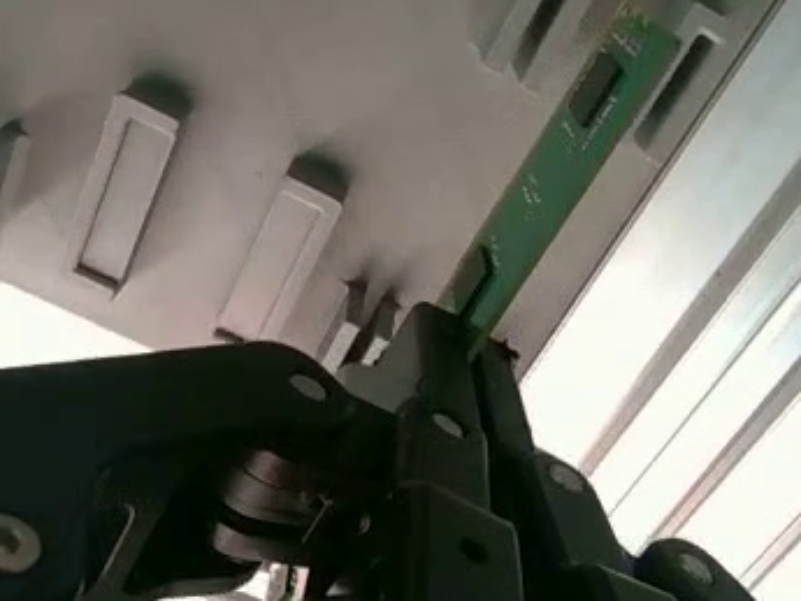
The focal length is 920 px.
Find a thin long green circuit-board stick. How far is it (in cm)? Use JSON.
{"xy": [560, 168], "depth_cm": 16.1}
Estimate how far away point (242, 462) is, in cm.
11.0
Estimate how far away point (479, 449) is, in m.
0.127
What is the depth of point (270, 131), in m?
0.249
